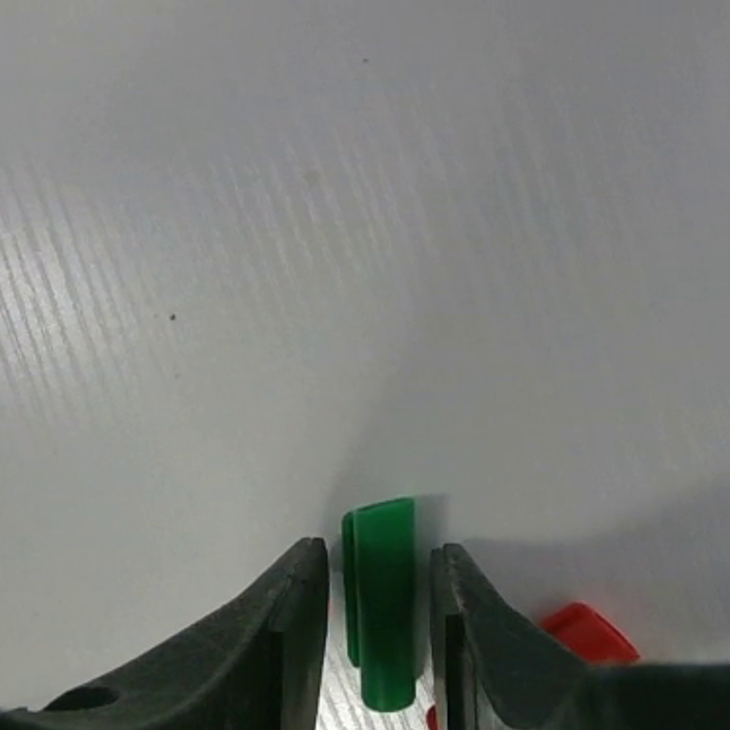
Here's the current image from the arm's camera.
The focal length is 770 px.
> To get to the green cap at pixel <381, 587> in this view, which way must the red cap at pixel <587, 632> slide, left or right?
left
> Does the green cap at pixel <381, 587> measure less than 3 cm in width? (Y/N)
Y
